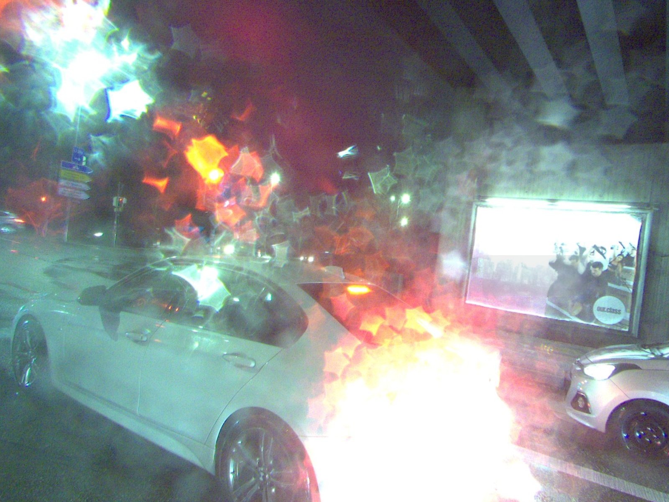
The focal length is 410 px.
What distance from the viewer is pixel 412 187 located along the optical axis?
35507 millimetres

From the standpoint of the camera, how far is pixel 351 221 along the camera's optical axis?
6841cm

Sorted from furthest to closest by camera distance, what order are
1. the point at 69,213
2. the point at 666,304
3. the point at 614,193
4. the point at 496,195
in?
the point at 69,213
the point at 496,195
the point at 614,193
the point at 666,304

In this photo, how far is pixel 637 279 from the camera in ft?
28.9

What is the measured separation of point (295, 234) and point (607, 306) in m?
64.5

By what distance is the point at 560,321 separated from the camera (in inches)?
374

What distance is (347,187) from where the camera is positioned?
94.9ft

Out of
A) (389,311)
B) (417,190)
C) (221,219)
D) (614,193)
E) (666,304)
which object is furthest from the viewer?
(417,190)

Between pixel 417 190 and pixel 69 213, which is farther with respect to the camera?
pixel 69 213

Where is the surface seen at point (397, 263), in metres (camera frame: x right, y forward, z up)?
(2.36, 15.34, -0.47)

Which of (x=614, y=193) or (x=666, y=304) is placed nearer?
(x=666, y=304)

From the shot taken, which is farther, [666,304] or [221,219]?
[221,219]

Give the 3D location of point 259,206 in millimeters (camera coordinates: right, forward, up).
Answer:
(-12325, 68799, 7118)

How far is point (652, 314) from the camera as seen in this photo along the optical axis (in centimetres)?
871

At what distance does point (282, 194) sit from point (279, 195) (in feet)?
2.58

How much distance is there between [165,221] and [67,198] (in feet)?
87.1

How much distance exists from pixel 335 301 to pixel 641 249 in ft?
29.7

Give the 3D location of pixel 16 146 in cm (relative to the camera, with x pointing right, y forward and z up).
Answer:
(-3513, 4740, 1112)

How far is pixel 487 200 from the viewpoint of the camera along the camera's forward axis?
10181mm

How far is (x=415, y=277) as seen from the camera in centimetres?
1376

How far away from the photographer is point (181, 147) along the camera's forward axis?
233ft

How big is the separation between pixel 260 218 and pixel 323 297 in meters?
66.8

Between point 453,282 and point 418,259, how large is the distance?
13.7 ft
